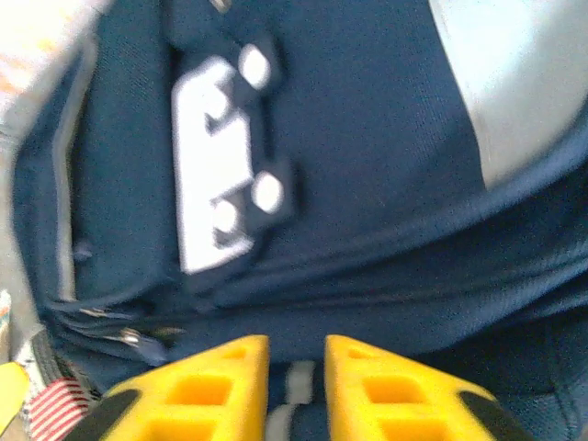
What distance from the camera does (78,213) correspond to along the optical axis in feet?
0.856

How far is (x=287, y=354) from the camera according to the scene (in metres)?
0.149

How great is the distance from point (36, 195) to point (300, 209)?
0.890 feet

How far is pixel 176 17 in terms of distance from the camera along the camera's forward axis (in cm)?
21.9

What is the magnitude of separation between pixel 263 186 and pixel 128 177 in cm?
11.7

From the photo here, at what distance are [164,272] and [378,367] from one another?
0.150 meters

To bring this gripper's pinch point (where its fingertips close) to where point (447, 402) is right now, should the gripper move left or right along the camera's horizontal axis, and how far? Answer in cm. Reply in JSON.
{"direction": "right", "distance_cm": 2.5}

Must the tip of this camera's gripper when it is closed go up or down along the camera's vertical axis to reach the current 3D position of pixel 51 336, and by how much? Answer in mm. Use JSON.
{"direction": "down", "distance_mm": 55}

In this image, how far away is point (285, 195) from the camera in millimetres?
147

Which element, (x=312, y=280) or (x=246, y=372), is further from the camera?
(x=312, y=280)

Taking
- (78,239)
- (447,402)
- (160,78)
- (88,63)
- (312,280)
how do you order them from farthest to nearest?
(88,63), (78,239), (160,78), (312,280), (447,402)

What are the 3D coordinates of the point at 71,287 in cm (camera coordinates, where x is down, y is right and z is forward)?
(4.8, -15.6, 24.5)

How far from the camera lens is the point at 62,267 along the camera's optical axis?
24.9cm

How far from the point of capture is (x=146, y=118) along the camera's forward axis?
0.222m

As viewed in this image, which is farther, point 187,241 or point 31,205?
point 31,205

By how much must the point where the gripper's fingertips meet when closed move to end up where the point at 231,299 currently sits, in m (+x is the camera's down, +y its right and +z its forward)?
(0.003, -0.031, 0.073)

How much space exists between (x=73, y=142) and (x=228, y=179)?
0.610ft

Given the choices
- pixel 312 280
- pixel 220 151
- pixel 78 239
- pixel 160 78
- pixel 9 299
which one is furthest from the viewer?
pixel 9 299

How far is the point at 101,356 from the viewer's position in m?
0.234

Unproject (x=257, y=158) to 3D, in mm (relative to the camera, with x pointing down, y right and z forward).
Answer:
(-26, -18, 161)

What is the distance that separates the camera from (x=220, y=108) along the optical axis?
7.05 inches

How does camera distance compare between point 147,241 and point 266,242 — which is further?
point 147,241

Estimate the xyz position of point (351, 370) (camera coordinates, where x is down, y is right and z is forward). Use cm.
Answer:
(3.1, 1.1, 7.1)

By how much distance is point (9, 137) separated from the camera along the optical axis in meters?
0.611

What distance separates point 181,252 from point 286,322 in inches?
2.87

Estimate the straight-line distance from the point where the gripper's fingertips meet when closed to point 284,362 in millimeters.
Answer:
68

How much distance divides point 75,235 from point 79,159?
6.1 centimetres
